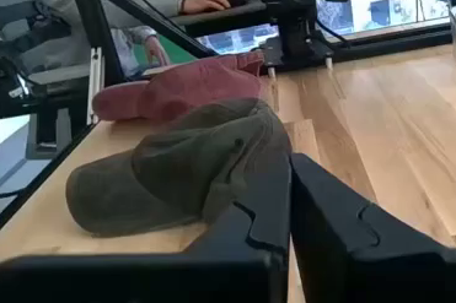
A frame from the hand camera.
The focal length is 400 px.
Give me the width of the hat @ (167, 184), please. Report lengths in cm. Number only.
9.3
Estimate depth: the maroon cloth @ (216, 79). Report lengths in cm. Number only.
55.6
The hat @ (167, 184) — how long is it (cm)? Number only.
22.5
